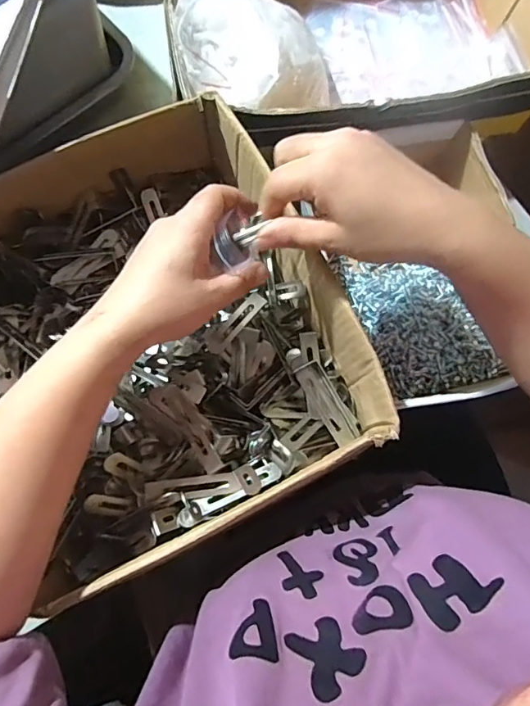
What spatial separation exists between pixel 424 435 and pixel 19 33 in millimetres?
603

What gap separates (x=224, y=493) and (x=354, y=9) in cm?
52.2

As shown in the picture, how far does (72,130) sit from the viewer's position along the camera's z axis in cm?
48.4

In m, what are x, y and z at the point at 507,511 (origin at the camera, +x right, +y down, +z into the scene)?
(0.150, 0.097, 0.307)

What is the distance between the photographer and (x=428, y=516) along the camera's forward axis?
32.4 cm

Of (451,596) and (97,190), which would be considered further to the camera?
(97,190)

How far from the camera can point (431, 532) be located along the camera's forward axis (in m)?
0.312

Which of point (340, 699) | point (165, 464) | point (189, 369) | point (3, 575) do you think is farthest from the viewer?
point (189, 369)

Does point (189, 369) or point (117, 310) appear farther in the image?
point (189, 369)

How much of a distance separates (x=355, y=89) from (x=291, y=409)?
1.100ft

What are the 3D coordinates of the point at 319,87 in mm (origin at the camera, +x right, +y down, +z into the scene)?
(53, -258, 451)

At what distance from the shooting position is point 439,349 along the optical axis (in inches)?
17.34

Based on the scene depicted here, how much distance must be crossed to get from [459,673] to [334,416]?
0.192 meters

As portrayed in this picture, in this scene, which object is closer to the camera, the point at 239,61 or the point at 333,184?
the point at 333,184

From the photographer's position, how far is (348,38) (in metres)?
0.499

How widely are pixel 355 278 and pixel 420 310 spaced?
0.218 feet

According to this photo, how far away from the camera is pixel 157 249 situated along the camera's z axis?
298 mm

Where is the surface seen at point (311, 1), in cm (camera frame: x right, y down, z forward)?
(5.2, -39.3, 51.4)

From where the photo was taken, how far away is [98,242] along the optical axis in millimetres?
438

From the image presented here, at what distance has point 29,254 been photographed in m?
0.424

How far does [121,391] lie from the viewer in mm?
365

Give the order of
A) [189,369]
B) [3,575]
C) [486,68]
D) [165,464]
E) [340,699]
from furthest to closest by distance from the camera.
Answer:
[486,68], [189,369], [165,464], [3,575], [340,699]

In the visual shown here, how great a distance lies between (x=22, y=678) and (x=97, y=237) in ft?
1.086
